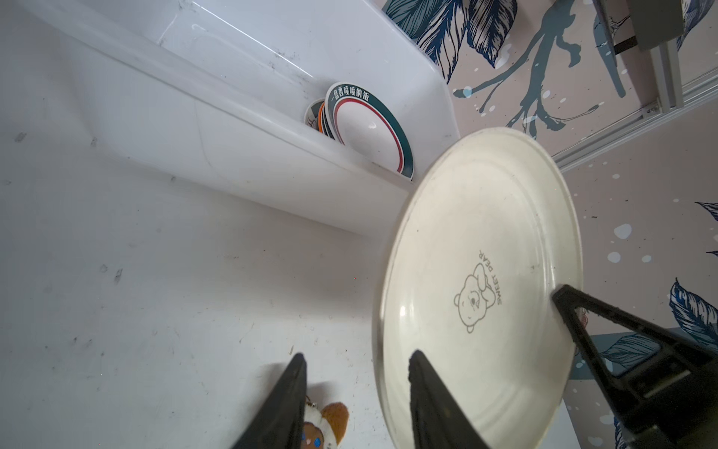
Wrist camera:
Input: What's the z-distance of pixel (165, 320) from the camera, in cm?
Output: Somewhere near 20.4 cm.
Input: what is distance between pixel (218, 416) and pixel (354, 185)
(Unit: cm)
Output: Around 21.0 cm.
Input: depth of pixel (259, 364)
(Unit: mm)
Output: 234 mm or so.
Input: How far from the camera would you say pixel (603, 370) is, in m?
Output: The camera is 0.173 m from pixel (603, 370).
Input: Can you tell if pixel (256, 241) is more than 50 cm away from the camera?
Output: no
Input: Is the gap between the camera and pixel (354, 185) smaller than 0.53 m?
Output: yes
